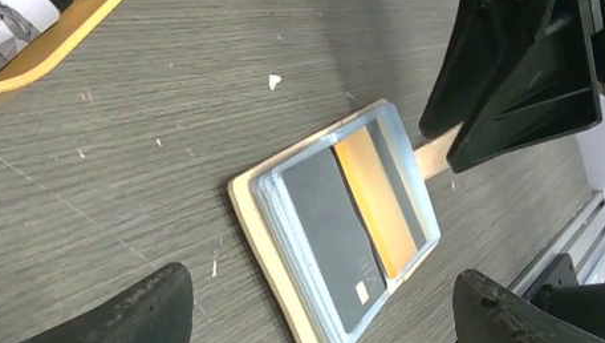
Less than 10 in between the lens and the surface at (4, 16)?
yes

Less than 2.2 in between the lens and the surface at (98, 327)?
no

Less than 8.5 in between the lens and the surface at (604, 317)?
no

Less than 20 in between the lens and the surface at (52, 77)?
yes

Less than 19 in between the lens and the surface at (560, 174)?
no

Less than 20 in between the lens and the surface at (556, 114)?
yes

